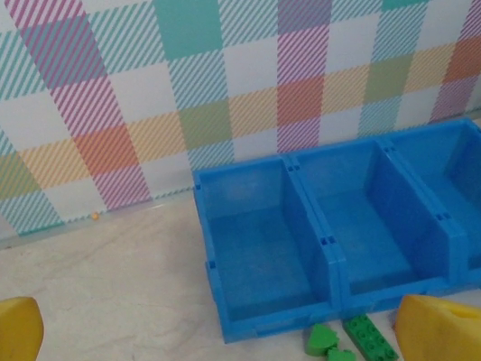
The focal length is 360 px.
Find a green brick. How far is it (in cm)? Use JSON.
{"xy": [323, 338], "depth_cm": 44.1}
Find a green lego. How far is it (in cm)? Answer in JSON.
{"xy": [361, 329], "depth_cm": 45.5}
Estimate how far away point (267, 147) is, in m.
0.693
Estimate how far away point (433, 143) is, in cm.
58.6
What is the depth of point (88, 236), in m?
0.634
